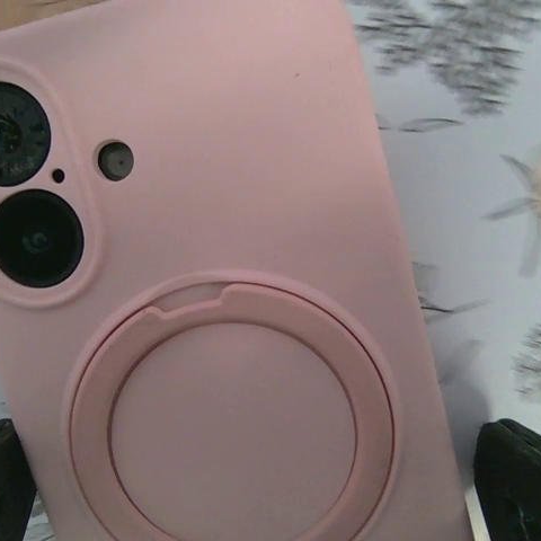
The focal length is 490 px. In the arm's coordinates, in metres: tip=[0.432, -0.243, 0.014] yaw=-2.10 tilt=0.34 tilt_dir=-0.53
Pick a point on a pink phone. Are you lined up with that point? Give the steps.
Pink phone: at (145, 135)
Spot straight below the gripper: (258, 445)
Gap right in the image ~ -0.017 m
Gap up in the image ~ 0.057 m
Image right, in the arm's axes = (cos(yaw), sin(yaw)) = (cos(-2.10), sin(-2.10)) = (-0.505, -0.863)
Image up, in the arm's axes = (-sin(yaw), cos(yaw)) = (0.863, -0.505)
Move = gap right * image right + gap up * image up = -0.017 * (-0.505, -0.863) + 0.057 * (0.863, -0.505) = (0.058, -0.014) m
Target = tip + move = (0.432, -0.243) + (0.058, -0.014) = (0.490, -0.257) m
Length of the move = sqrt(0.058**2 + (-0.014)**2) = 0.060 m
Lined up (within 0.02 m)? 0.060 >= 0.02, so no
